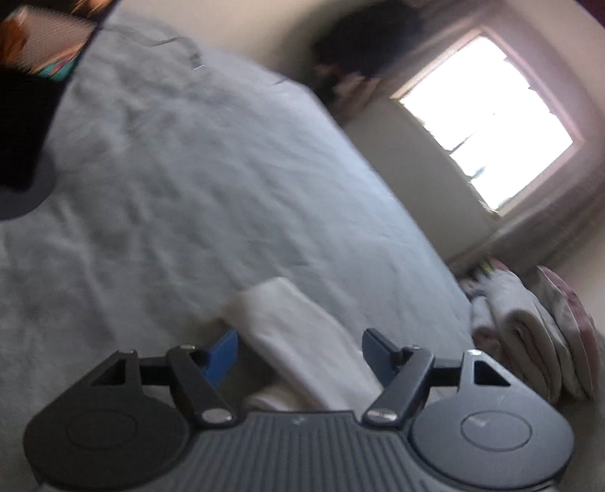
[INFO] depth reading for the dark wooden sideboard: dark wooden sideboard not visible
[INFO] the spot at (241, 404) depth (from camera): 6.1in
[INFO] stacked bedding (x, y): (529, 333)
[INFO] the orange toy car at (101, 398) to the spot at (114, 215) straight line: not visible
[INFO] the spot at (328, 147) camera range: 32.4in
